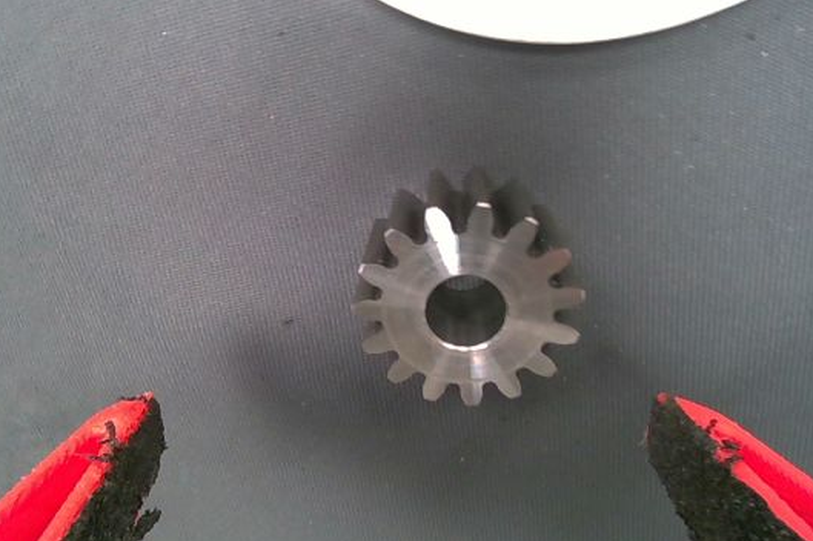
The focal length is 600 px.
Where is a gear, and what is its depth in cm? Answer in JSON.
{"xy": [461, 295], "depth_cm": 12.6}
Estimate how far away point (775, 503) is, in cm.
7.2
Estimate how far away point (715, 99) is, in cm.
11.0
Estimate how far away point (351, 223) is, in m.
0.130
